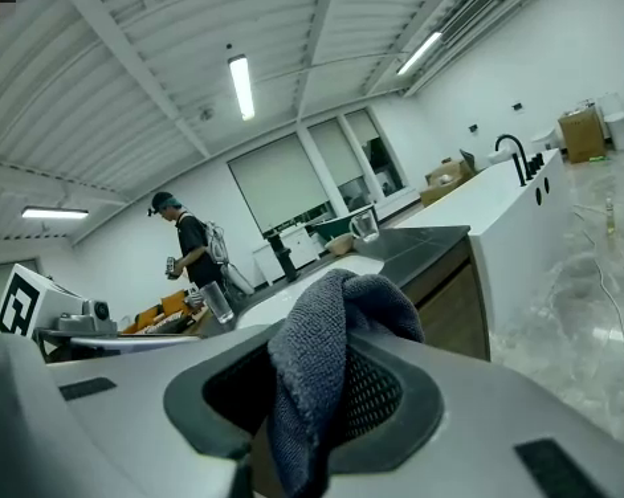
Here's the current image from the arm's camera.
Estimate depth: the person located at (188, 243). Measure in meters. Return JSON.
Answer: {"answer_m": 1.505}
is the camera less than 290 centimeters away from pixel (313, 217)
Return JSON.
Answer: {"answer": false}
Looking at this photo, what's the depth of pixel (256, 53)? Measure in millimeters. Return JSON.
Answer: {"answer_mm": 1657}
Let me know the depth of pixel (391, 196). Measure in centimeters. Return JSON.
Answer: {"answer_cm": 417.8}
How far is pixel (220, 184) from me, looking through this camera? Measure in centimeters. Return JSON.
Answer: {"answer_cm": 352.0}
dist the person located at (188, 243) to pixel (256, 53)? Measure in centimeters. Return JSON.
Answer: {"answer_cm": 227.8}
